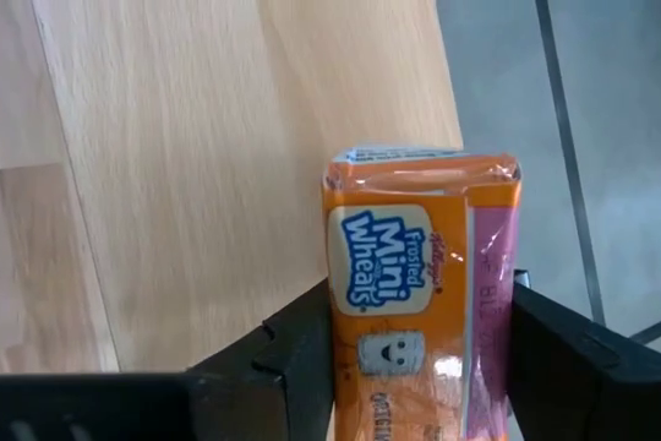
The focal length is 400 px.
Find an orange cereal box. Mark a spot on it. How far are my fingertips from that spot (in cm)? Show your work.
Where the fingertips would meet: at (420, 288), depth ~ 10.9 cm
Orange cereal box: at (421, 203), depth ~ 7.5 cm
Ahead = object depth - fingertip depth = 7.5 - 10.9 = -3.4 cm
Right of the fingertips ~ -0.3 cm
Down from the fingertips ~ -2.2 cm
Distance = sqrt(ahead**2 + right**2 + down**2) = sqrt((-3.4)**2 + (-0.3)**2 + (-2.2)**2) = 4.1 cm
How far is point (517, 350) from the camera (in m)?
0.085
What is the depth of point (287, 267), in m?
0.195
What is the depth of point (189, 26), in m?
0.181
